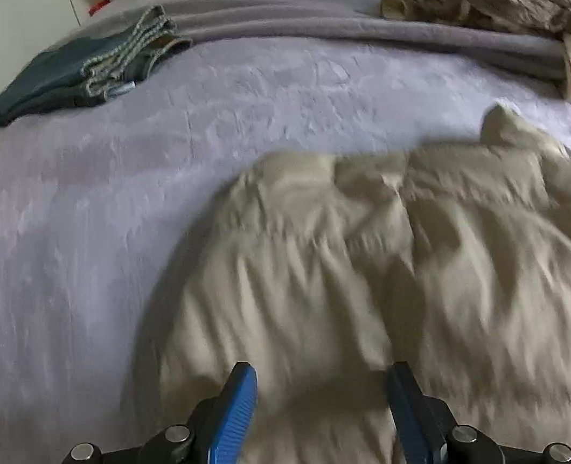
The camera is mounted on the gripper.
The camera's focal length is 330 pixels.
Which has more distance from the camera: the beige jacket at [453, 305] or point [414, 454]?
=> beige jacket at [453, 305]
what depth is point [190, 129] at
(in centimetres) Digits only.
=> 26.8
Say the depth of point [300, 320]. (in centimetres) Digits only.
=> 12.5
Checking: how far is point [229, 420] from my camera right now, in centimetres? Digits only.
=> 7.5
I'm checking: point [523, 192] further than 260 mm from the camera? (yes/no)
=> no
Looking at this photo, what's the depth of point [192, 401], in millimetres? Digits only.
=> 116
